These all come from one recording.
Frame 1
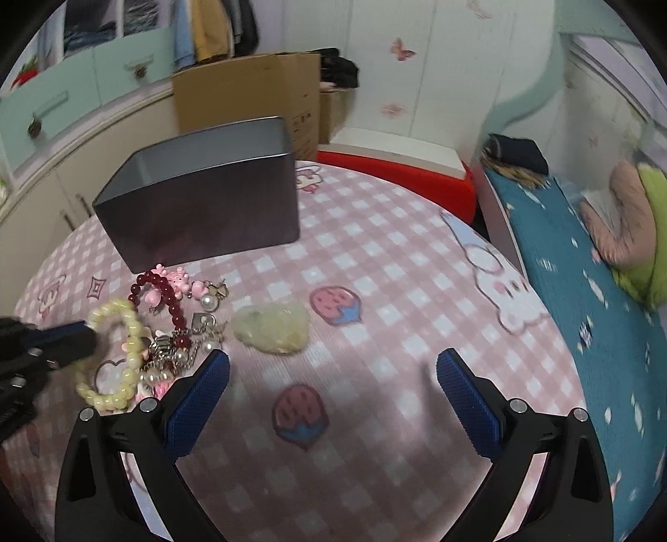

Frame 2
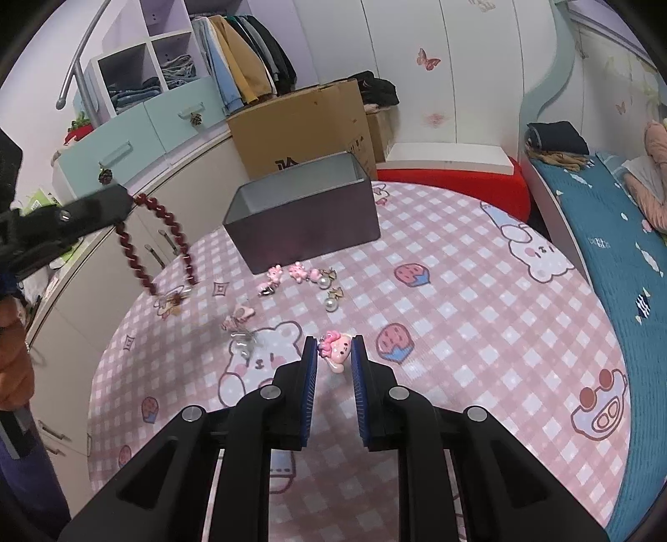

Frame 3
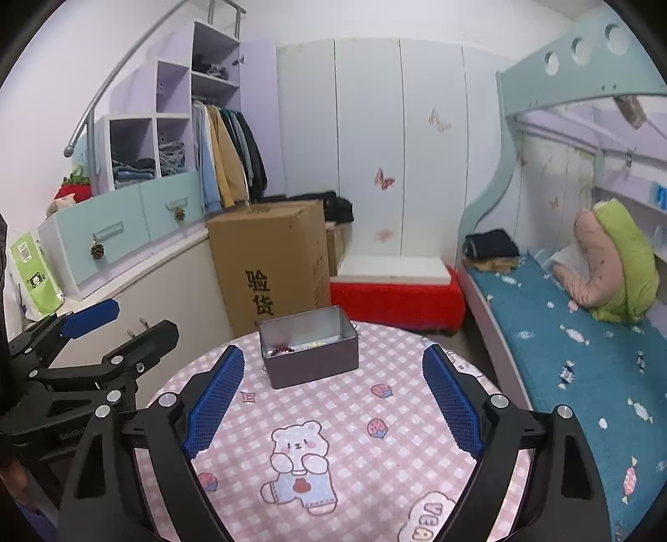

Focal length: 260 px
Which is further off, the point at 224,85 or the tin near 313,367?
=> the point at 224,85
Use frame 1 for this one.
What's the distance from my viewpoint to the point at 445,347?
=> about 13.6 cm
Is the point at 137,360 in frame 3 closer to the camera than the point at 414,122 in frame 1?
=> yes
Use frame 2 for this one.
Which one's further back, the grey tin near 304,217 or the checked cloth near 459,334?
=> the grey tin
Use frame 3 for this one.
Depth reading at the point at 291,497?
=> about 20.9 cm
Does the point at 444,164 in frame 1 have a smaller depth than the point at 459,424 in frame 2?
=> no
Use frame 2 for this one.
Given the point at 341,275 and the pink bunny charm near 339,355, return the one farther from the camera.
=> the point at 341,275
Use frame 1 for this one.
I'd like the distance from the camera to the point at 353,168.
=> about 108.4 cm
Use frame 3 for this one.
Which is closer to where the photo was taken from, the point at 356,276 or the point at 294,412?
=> the point at 294,412
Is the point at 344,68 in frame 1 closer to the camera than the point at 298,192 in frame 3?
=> yes
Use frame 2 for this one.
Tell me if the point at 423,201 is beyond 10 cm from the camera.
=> yes
